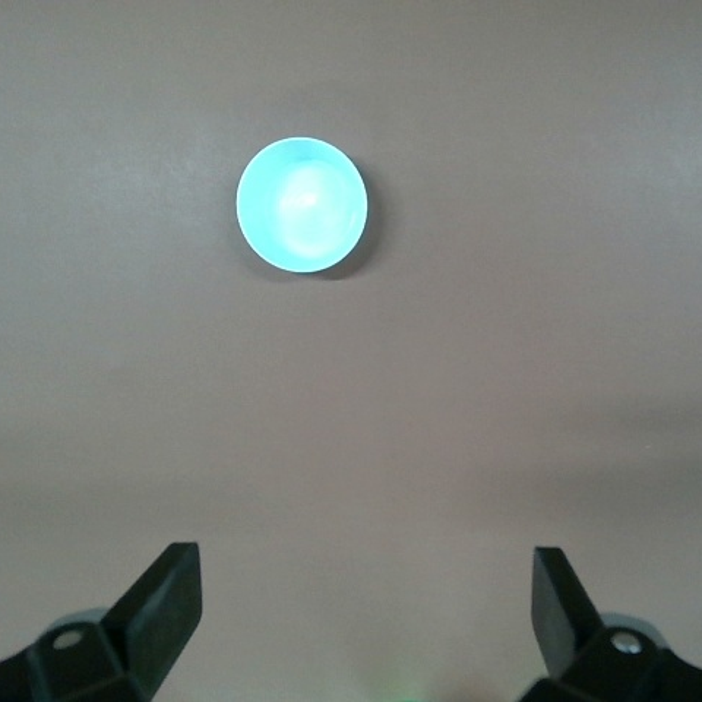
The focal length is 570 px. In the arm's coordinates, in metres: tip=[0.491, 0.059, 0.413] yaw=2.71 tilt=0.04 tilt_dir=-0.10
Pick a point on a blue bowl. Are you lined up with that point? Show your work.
Blue bowl: at (303, 190)
Where the gripper would land: (411, 359)
Offset right in the picture ~ -0.102 m
Offset up in the picture ~ 0.166 m
Picture right, in the arm's axes = (cos(yaw), sin(yaw)) = (cos(2.71), sin(2.71)) = (-0.908, 0.418)
Picture up, in the arm's axes = (-sin(yaw), cos(yaw)) = (-0.418, -0.908)
Move = offset right * picture right + offset up * picture up = -0.102 * (-0.908, 0.418) + 0.166 * (-0.418, -0.908) = (0.023, -0.193) m
New position = tip + move = (0.491, 0.059) + (0.023, -0.193) = (0.514, -0.134) m
Length of the move = sqrt(0.023**2 + (-0.193)**2) = 0.194 m
Lined up (within 0.02 m)? 0.194 >= 0.02, so no
